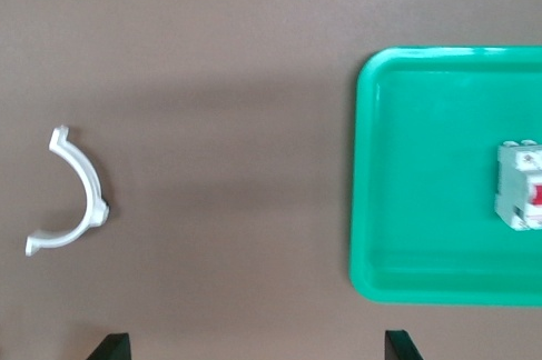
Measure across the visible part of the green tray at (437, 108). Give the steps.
Physical size ≈ 26.5 cm
Edge pixels: (495, 47), (495, 305)
Size in pixels = 305 - 47 = 258 px
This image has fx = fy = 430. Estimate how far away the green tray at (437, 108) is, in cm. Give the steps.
Depth = focal length * physical size / size in pixels = 430 * 26.5 / 258 = 44.2 cm
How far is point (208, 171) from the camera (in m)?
0.458
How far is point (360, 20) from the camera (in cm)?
40.4
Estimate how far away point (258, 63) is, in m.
0.422
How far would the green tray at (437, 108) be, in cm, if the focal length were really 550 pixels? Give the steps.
Depth = focal length * physical size / size in pixels = 550 * 26.5 / 258 = 56.5 cm
